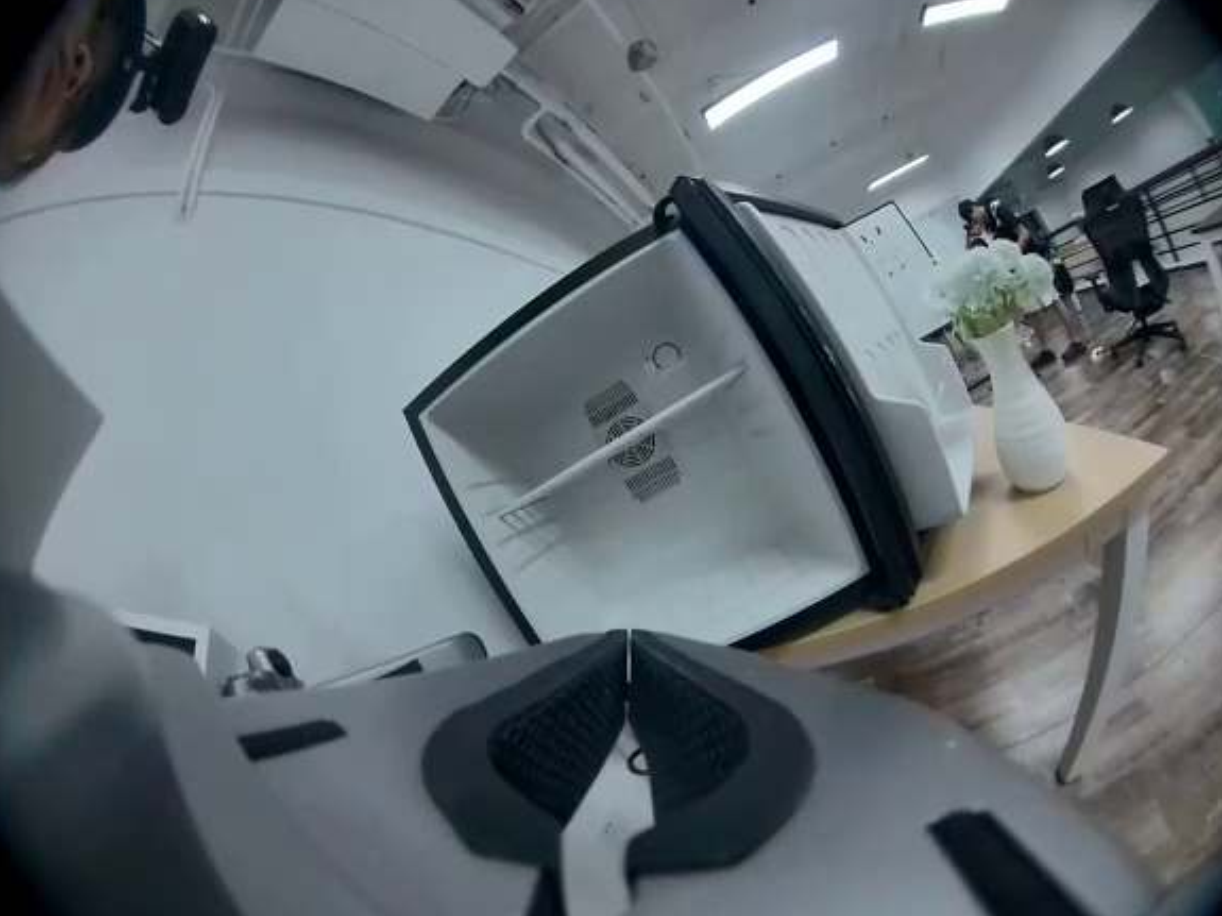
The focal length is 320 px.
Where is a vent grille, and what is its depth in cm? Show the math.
Position in the image: (662, 475)
Edge pixels: (632, 491), (677, 468)
Size in pixels = √((677 - 632)² + (491 - 468)²) = 51 px
Real size ≈ 8.6 cm
Distance from the camera = focal length · real size / size in pixels = 320 · 8.6 / 51 = 54.0 cm
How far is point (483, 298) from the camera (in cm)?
101.6
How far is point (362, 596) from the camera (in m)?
0.415
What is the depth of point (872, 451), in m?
0.246
